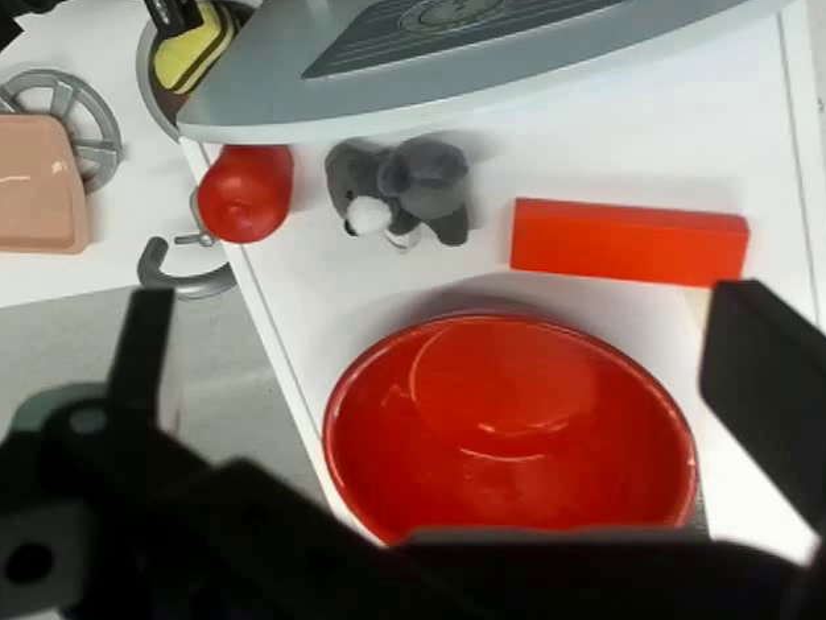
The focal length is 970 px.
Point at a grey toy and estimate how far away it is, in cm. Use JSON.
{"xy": [421, 178], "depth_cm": 38.6}
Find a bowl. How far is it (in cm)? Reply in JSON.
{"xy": [511, 429], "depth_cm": 48.0}
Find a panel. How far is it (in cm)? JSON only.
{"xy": [484, 13], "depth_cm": 40.8}
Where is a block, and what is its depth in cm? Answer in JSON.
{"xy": [630, 242], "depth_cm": 39.9}
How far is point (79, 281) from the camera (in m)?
0.997
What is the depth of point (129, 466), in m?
0.105
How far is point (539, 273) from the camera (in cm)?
43.3
